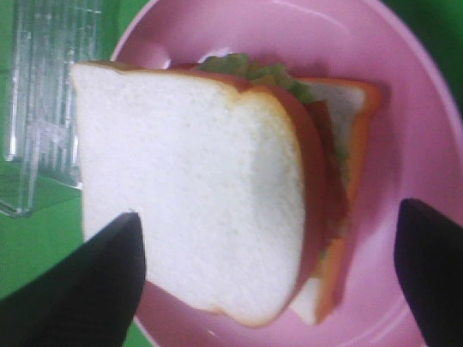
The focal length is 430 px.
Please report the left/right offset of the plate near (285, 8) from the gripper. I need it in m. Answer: Right by 0.013 metres.
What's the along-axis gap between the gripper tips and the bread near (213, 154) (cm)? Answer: 5.6 centimetres.
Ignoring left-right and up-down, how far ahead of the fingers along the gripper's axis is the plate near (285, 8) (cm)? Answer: 11.1 centimetres.
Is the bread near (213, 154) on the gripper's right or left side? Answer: Left.
